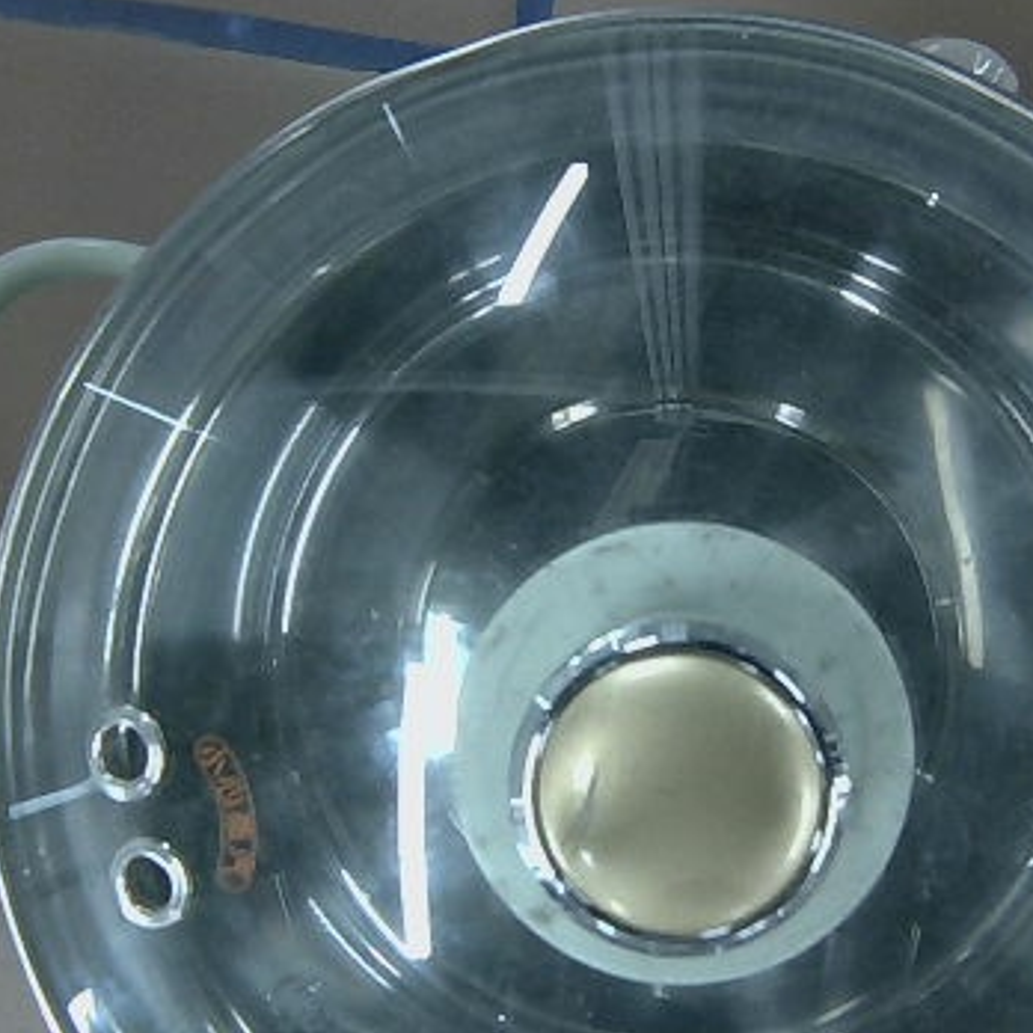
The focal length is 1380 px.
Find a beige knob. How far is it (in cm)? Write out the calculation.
Position in the image: (681, 794)
Endpoints: (567, 698), (790, 889)
Apparent size = sqrt((790 - 567)**2 + (889 - 698)**2) = 294 px
Physical size ~ 3.8 cm
Distance = focal length * physical size / apparent size = 1380 * 3.8 / 294 = 17.8 cm
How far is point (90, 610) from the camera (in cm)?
24.6
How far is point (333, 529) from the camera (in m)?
0.296
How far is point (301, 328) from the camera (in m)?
0.252
